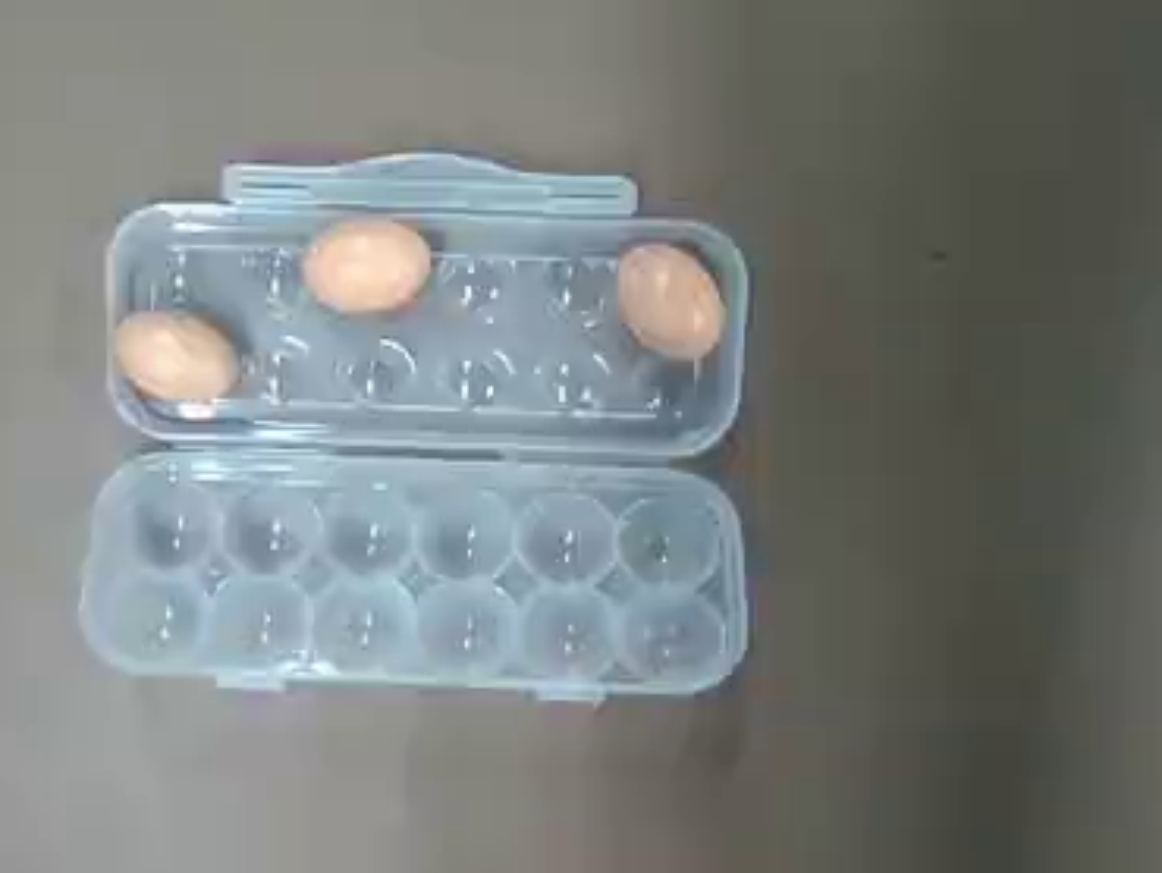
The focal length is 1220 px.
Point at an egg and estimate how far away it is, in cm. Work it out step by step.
Pixel: (365, 262)
Edges: (306, 265), (428, 265)
Apparent span = 428 - 306 = 122 px
Actual span ~ 5.7 cm
Distance from the camera = focal length * actual span / apparent span = 1220 * 5.7 / 122 = 57.0 cm
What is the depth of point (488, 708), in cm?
61.8
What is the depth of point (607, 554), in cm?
58.3
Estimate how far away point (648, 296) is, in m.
0.557
